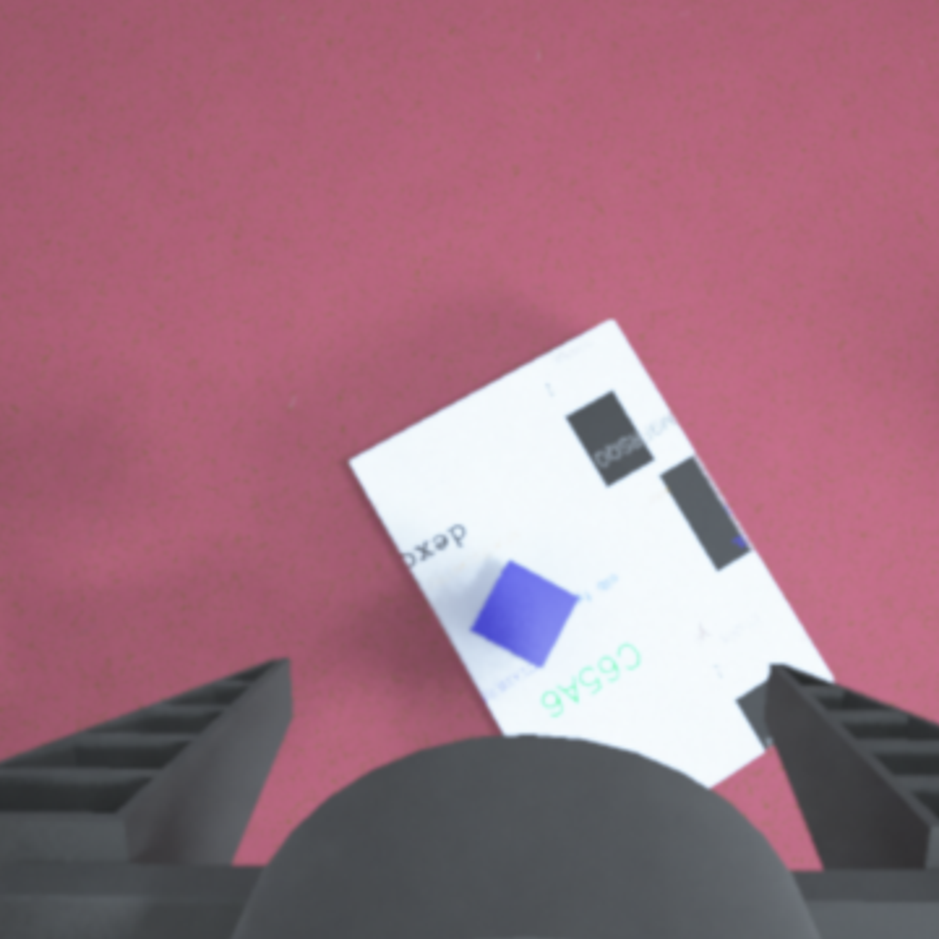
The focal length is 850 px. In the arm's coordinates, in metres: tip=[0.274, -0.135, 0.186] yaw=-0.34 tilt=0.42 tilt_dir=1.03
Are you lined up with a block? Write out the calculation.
Block: pixel (525, 614)
Where the gripper would land: (485, 658)
Error right in the picture ≈ 0.015 m
Error up in the picture ≈ 0.019 m
Picture right, in the arm's axes = (cos(yaw), sin(yaw)) = (cos(-0.34), sin(-0.34)) = (0.943, -0.333)
Picture up, in the arm's axes = (-sin(yaw), cos(yaw)) = (0.333, 0.943)
Move = error right * picture right + error up * picture up = 0.015 * (0.943, -0.333) + 0.019 * (0.333, 0.943) = (0.020, 0.013) m
New position = tip + move = (0.274, -0.135) + (0.020, 0.013) = (0.294, -0.122) m
Distance to move = sqrt(0.020^2 + 0.013^2) = 0.024 m
Lined up (within 0.02 m)? 0.024 >= 0.02, so no
